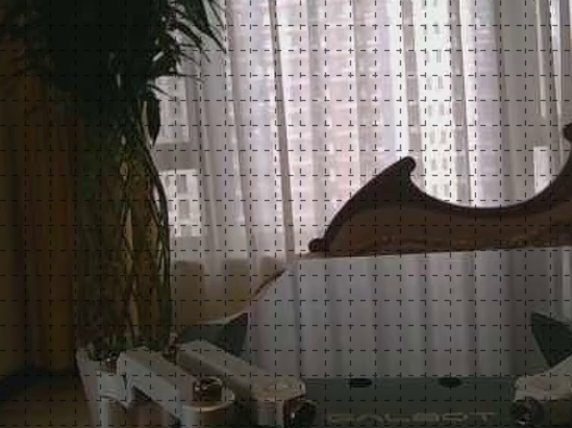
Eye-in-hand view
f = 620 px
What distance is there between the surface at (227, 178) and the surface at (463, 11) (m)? 1.25 m.
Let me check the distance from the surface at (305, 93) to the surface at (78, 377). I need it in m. 1.59 m.
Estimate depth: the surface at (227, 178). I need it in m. 2.76 m.
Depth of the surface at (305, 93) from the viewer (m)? 2.63 m.
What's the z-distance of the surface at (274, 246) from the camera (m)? 2.73 m.
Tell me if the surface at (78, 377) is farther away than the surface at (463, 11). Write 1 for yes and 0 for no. 1
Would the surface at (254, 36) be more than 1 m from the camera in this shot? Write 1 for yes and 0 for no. 1
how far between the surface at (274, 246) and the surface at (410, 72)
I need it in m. 0.96 m.
